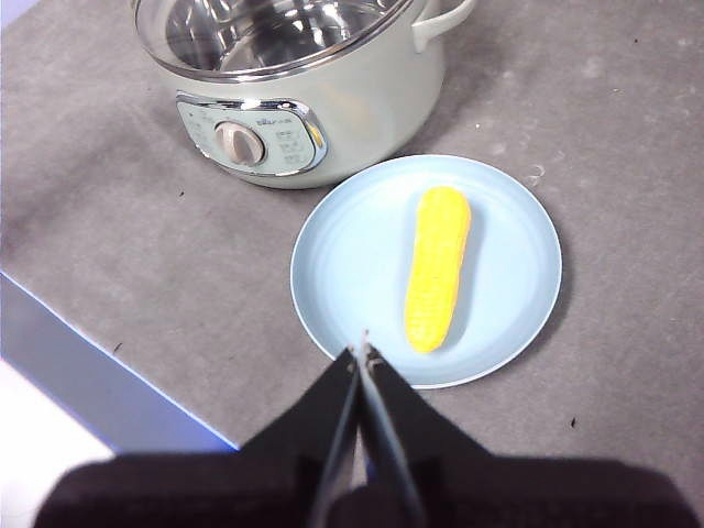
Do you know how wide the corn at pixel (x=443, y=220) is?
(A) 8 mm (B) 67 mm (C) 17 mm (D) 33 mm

(D) 33 mm

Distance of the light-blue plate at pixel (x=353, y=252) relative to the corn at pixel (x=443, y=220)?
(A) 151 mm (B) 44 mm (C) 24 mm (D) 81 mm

(D) 81 mm

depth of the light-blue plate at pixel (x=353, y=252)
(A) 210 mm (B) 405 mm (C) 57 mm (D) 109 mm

(B) 405 mm

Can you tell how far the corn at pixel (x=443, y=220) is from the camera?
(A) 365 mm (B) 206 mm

(A) 365 mm

